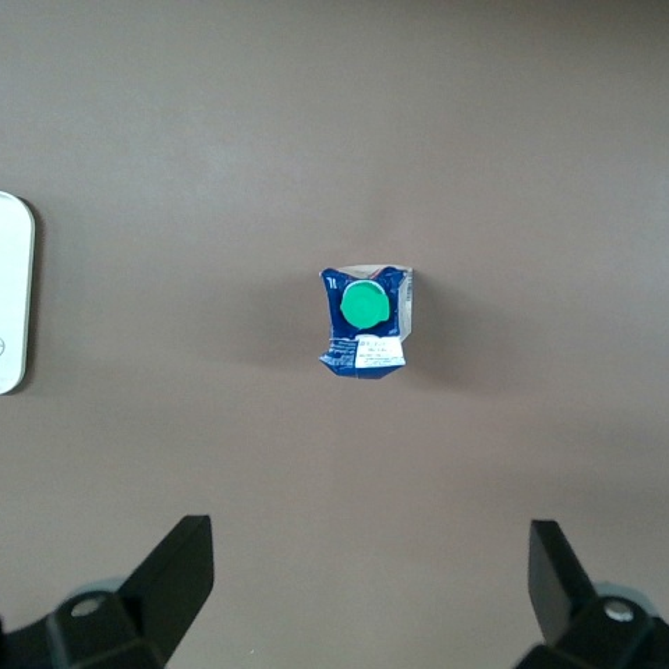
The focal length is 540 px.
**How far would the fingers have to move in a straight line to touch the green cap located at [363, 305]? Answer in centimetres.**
23.3 cm

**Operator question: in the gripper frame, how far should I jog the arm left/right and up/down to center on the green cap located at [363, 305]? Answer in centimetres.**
left: 2.1 cm, then up: 5.6 cm

